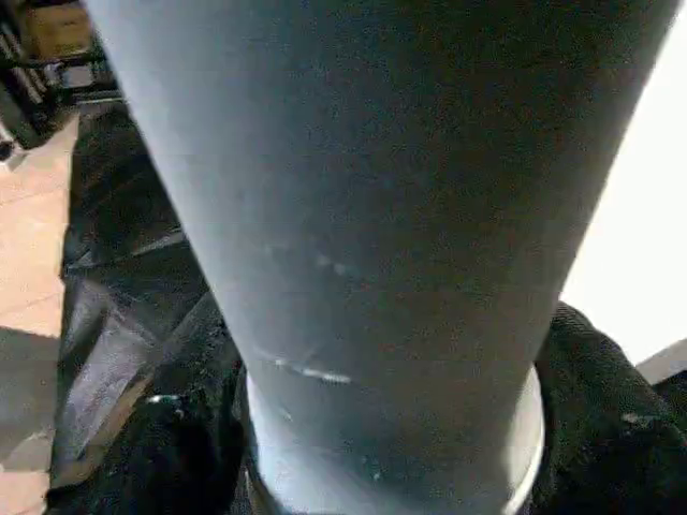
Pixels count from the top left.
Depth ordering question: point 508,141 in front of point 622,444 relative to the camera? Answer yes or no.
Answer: Yes.
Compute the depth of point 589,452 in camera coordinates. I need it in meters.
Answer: Approx. 0.063 m.
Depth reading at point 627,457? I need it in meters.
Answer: Approx. 0.060 m.
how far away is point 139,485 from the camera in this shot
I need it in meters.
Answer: Approx. 0.057 m.
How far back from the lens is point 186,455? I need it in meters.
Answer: Approx. 0.064 m.
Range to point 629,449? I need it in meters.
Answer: Approx. 0.061 m.
